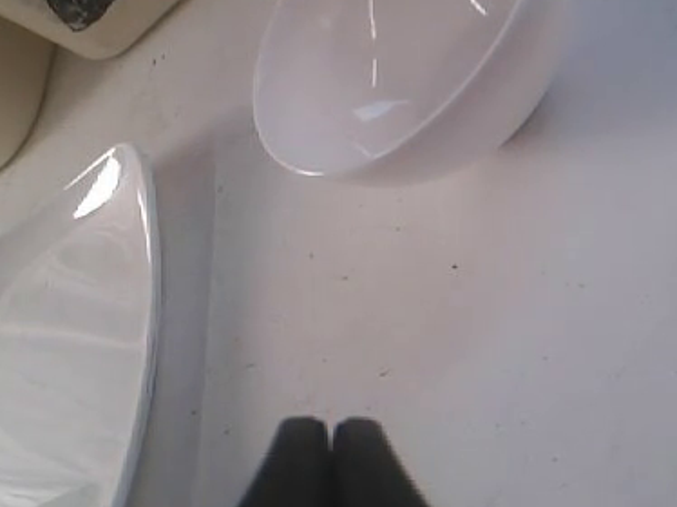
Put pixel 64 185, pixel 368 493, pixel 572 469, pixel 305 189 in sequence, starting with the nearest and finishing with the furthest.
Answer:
1. pixel 368 493
2. pixel 572 469
3. pixel 305 189
4. pixel 64 185

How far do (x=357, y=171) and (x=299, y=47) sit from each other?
8.8cm

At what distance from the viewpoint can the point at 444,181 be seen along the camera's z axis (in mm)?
299

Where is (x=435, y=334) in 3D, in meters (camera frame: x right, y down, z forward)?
(0.030, 0.025, 0.274)

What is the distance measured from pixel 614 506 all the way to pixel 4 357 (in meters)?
0.33

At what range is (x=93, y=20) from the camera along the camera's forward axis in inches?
19.21

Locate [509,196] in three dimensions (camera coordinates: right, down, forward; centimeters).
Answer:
(5.2, -1.7, 27.7)

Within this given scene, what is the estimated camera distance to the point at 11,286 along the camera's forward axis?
0.47 m

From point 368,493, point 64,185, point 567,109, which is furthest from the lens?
point 64,185

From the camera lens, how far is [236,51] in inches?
17.06

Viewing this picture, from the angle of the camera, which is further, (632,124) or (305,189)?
(305,189)

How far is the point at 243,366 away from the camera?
326 millimetres

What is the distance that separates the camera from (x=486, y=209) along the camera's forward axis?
28.2cm

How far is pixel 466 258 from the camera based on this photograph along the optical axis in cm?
28.0

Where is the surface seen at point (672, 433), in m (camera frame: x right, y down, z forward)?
(0.078, 0.042, 0.214)

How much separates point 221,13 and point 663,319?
0.30 metres

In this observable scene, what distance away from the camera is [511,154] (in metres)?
0.28

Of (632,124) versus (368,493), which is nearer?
(368,493)

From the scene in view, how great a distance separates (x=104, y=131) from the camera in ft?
1.65

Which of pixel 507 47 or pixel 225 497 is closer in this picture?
pixel 507 47

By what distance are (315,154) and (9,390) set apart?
231 mm

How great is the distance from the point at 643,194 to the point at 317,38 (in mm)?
128

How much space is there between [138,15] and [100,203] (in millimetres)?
118
